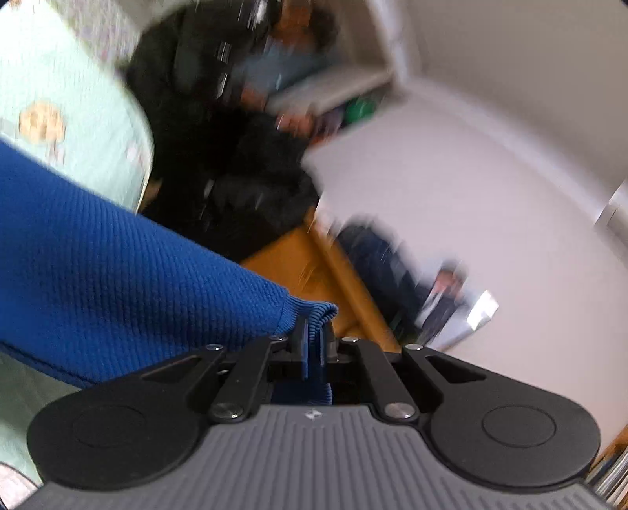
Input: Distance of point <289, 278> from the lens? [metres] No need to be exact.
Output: 0.99 metres.
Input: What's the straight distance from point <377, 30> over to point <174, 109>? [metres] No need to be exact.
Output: 2.22 metres.
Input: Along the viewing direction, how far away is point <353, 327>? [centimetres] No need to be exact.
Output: 82 centimetres.
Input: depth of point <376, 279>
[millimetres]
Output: 873 millimetres.
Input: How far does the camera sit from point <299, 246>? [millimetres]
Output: 1038 millimetres.
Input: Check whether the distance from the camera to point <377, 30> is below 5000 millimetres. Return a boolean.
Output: True
